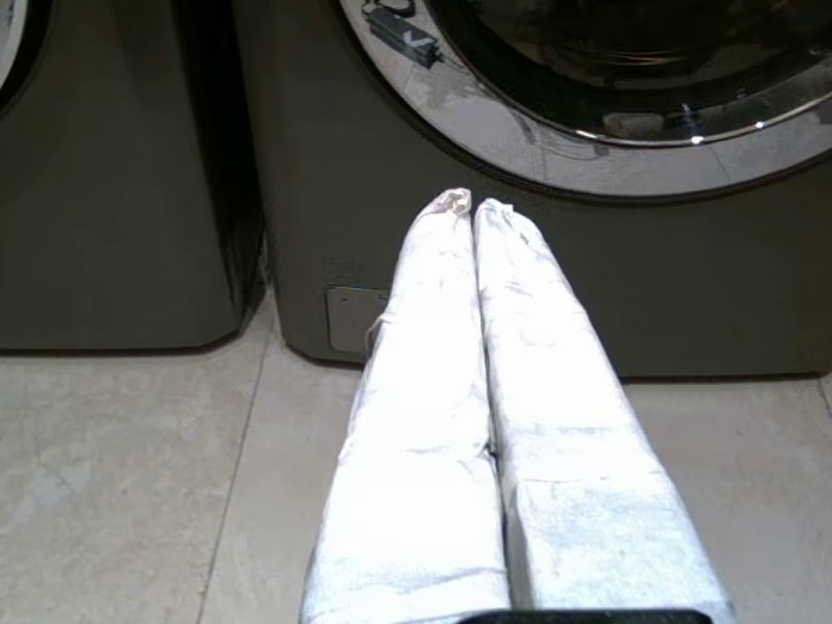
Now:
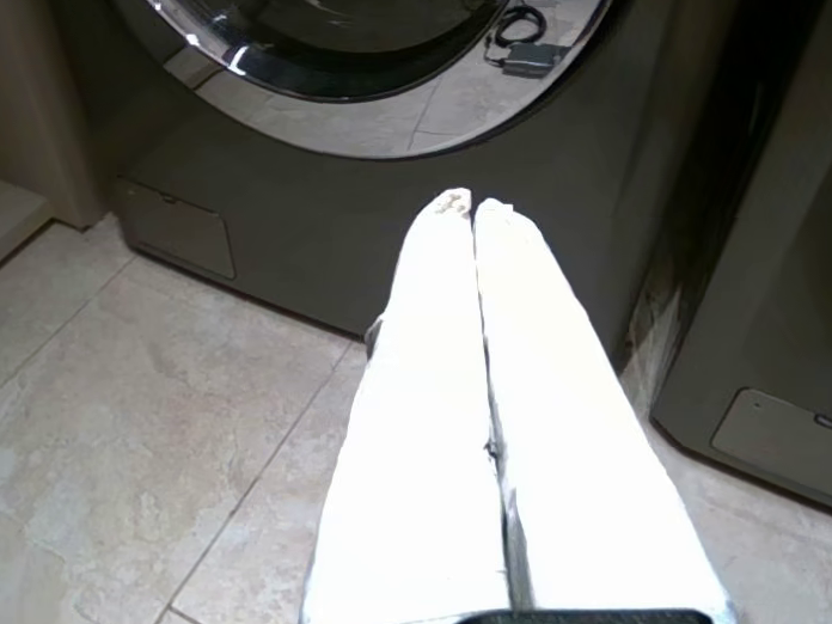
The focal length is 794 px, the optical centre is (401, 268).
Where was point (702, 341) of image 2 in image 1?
[278, 258]
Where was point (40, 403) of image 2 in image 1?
out of view
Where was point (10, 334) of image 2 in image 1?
out of view
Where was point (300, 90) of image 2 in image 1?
out of view
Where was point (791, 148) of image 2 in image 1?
[255, 63]
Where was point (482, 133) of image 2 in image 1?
out of view
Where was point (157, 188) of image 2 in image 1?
out of view
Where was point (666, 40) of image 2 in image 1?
out of view
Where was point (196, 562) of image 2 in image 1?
out of view
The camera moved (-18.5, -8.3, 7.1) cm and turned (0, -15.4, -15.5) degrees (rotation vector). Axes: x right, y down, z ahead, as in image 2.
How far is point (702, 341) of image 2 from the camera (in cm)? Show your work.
In image 1: (278, 258)
Lens distortion: small
With the camera's turn undone = (278, 258) rotated by (0, 15.4, 15.5) degrees = (497, 254)
Shift in x = 497 - 702 = -205 px
Pixels from centre = 497 - 401 = 96 px
Depth = (focal length · move right - pixels from centre · move ahead) / shift = (794 · (-18.5) - 96 · 7.1) / (-205) = (-14689 - 681.6) / (-205) = -15370.6 / (-205) = 75.0 cm
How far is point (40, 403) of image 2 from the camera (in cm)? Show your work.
In image 1: out of view, so can't triangulate
Depth by eye ≈ 91.2 cm
